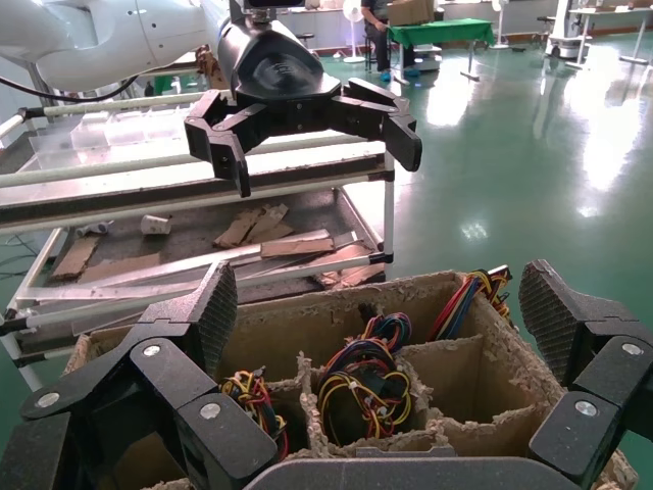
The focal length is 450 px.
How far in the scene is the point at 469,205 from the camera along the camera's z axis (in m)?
2.545

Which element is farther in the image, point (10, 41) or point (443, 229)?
point (443, 229)

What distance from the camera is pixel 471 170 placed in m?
2.932

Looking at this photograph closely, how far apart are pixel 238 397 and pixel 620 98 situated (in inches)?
192.24

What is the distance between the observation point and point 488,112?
3.905 m

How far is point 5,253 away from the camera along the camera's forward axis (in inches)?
90.16

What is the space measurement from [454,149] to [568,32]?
12.991 feet

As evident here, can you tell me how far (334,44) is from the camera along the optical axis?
5857 millimetres

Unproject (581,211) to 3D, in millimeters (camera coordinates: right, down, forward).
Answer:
(1416, -185, 2403)

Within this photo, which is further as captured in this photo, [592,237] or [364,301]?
[592,237]

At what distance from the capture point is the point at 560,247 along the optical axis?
213.5 cm

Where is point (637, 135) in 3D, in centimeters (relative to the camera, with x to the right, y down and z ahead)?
(237.1, -83.8, 327.0)

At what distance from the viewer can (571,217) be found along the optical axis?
2.356m

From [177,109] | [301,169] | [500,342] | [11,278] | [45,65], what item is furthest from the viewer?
[11,278]

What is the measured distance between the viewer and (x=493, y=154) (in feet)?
10.246

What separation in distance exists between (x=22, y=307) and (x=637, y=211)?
2.803 m

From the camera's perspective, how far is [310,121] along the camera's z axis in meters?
0.339

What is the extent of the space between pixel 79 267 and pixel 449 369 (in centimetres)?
133.2

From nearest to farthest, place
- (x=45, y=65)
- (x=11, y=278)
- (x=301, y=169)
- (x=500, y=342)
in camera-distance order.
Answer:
(x=500, y=342) < (x=45, y=65) < (x=301, y=169) < (x=11, y=278)

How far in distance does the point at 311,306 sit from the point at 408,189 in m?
2.398

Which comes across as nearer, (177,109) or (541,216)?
(177,109)

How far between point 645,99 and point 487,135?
181.4 cm

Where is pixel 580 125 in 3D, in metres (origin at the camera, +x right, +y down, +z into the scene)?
(2.074, -0.982, 3.535)
